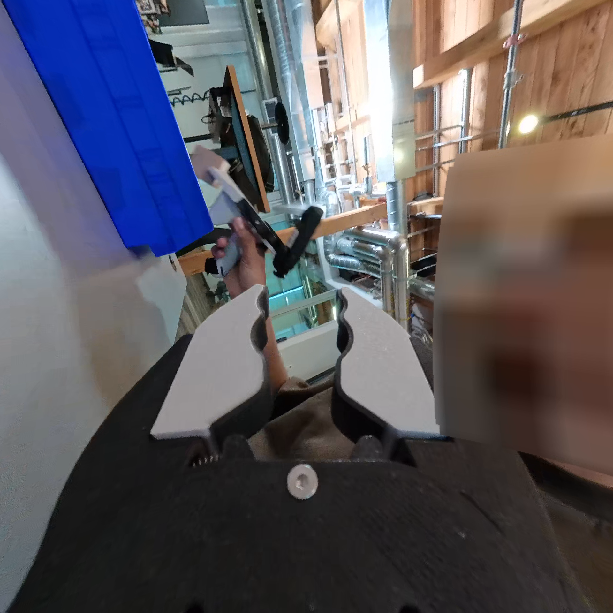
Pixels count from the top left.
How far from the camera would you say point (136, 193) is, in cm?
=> Around 28.3 centimeters
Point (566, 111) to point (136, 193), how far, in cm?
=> Around 296.0 centimeters
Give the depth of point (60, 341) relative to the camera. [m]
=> Around 0.148 meters
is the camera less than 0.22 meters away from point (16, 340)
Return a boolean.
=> True
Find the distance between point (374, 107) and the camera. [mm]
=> Around 2500 millimeters
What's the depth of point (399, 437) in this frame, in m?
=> Around 0.062 meters
